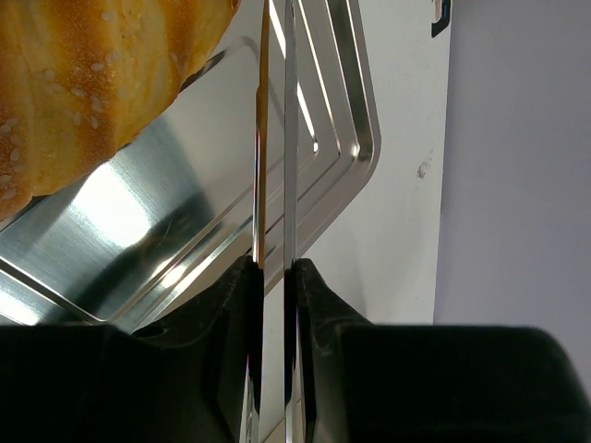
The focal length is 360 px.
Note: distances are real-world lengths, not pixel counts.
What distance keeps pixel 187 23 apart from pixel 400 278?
0.465m

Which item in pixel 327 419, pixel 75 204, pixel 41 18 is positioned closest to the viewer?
pixel 327 419

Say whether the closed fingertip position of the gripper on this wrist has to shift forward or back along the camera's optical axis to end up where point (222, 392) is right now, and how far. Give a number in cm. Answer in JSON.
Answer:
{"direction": "back", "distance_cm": 9.3}

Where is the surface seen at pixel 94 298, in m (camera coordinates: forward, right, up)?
(0.207, -0.112, -0.042)

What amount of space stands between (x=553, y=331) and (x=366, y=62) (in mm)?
532

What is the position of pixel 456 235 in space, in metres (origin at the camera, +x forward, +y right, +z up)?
(0.570, 0.265, -0.017)

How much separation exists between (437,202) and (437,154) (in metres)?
0.090

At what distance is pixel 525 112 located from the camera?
14.81 inches

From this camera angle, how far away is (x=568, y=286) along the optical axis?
47.9 cm

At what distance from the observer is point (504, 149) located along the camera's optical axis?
0.420 meters

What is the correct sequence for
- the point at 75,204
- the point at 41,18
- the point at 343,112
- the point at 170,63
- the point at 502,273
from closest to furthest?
1. the point at 41,18
2. the point at 170,63
3. the point at 75,204
4. the point at 343,112
5. the point at 502,273

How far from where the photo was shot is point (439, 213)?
1.796 feet

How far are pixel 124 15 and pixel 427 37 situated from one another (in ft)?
0.986

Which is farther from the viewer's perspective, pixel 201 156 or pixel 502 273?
pixel 502 273

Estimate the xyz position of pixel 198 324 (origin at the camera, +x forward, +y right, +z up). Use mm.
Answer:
(80, -20, -22)

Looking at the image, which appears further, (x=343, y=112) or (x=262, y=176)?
(x=343, y=112)

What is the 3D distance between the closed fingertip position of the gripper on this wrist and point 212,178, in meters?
0.106

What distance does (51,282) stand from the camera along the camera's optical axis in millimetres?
187

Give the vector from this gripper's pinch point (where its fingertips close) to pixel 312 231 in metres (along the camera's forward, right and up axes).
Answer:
(0.172, 0.026, 0.011)

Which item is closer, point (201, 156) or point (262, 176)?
point (201, 156)

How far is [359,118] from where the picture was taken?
30.5 cm

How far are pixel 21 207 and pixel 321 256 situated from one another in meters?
0.262

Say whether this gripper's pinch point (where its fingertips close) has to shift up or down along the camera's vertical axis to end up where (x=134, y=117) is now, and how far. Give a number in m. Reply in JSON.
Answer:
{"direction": "up", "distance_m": 0.063}

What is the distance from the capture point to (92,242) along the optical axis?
0.195m

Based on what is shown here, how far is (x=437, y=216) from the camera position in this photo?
54.6 cm

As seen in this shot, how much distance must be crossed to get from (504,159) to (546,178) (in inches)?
1.90

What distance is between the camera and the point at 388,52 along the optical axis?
31.0 cm
